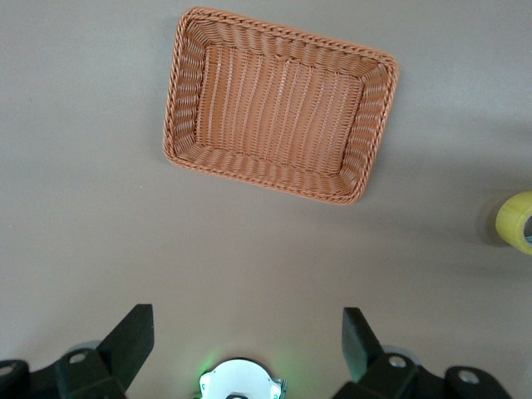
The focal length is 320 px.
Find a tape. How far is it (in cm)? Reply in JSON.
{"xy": [514, 216], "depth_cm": 56.9}
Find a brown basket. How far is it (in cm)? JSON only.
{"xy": [276, 107], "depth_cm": 56.2}
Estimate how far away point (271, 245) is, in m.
0.641
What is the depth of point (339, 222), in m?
0.621
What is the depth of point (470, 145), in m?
0.571
